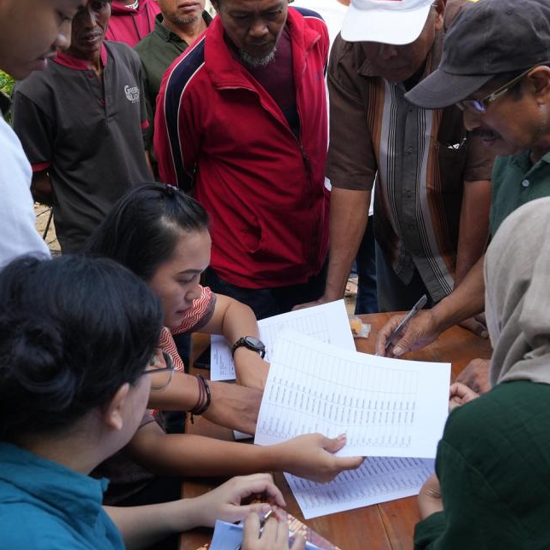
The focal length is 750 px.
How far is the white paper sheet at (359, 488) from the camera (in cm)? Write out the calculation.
Edge pixels: (293, 497), (433, 468)
Real size ≈ 29.6 cm
Size in the image = √((433 − 293)² + (497 − 468)²) = 143 px
Depth = focal length × real size ÷ size in the image = 750 × 29.6 ÷ 143 = 155.2 cm
